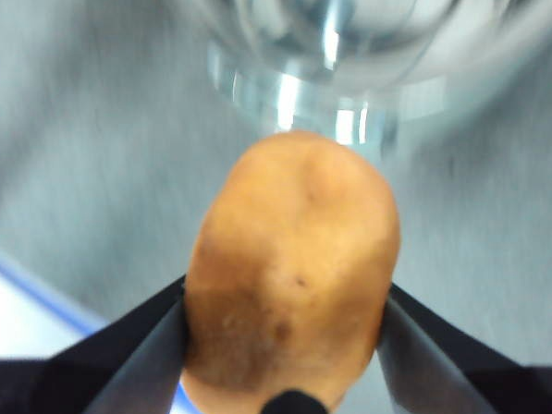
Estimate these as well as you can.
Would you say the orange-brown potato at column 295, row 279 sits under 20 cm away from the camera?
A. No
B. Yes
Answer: B
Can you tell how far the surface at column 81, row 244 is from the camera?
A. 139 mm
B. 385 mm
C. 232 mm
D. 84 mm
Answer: B
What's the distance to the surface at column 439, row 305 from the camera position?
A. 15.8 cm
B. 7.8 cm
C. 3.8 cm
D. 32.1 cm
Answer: D
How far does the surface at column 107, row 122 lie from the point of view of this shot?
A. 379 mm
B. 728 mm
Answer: A
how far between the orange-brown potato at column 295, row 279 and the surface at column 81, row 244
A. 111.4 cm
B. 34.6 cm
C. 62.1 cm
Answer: B
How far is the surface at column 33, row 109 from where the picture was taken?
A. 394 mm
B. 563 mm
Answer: A
